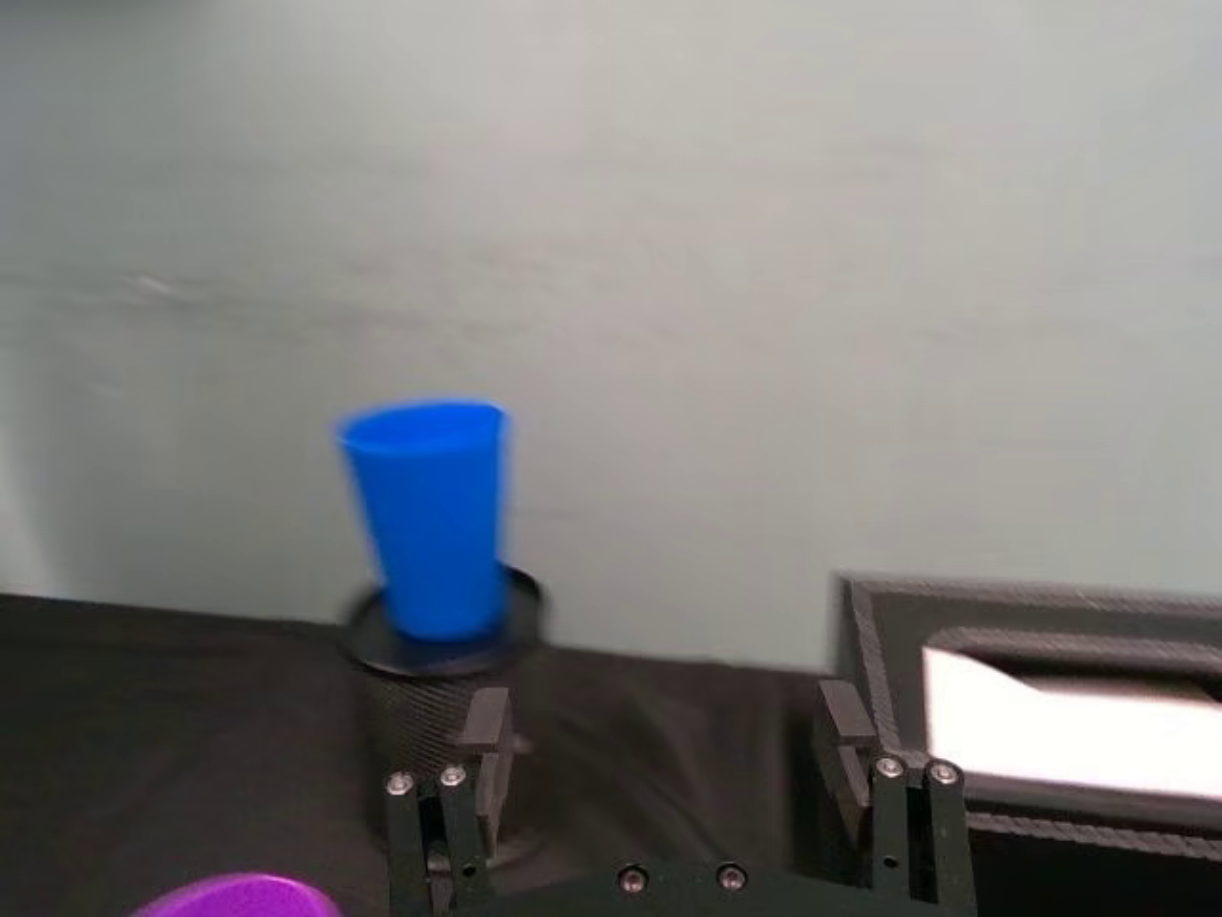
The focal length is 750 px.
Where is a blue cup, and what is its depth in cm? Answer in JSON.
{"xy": [426, 459], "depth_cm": 25.8}
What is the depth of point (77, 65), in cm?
68.2
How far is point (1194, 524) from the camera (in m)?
0.654
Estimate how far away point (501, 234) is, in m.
0.668
